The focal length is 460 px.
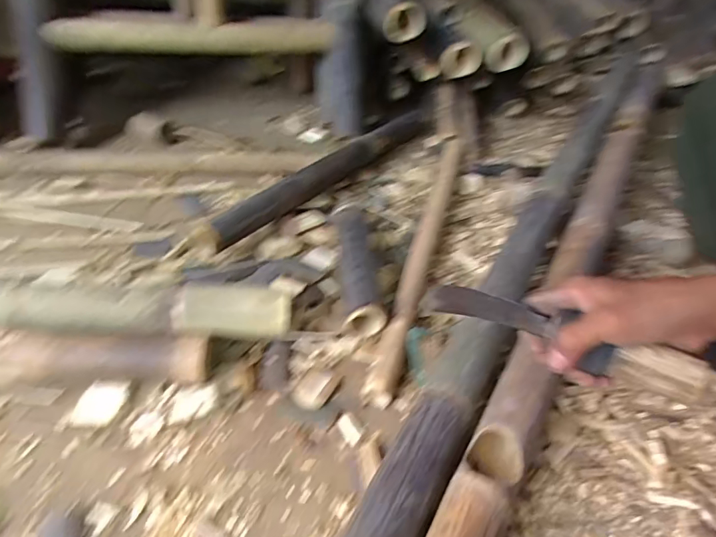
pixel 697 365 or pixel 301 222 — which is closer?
pixel 697 365

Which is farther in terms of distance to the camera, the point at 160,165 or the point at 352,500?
the point at 160,165

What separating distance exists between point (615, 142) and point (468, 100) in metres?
0.343

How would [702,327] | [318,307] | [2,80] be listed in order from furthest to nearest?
1. [2,80]
2. [318,307]
3. [702,327]

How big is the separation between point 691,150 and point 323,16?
0.805m

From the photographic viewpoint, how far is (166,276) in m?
0.701

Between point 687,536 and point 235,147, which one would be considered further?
point 235,147

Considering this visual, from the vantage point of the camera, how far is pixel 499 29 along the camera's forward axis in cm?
94.0

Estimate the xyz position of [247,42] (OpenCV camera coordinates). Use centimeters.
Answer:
(-24.2, -49.8, 100.2)

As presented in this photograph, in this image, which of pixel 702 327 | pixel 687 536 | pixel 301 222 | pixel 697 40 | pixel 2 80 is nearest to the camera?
pixel 702 327

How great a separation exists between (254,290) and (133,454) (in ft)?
0.764

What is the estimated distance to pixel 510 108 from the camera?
1.160 meters

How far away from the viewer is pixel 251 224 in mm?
763

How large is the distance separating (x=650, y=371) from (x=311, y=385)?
37.1cm

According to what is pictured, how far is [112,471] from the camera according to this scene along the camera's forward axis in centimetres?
50.2

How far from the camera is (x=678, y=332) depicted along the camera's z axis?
1.116 ft

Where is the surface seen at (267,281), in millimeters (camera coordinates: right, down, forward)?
(-141, 20, 709)

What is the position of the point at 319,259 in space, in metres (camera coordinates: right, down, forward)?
(-0.064, -0.015, 0.759)

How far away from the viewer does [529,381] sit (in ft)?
1.677

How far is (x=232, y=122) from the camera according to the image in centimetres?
106.7

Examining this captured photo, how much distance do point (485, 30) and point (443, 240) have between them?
1.521ft

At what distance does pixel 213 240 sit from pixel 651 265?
0.739m

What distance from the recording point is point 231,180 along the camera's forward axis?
888mm
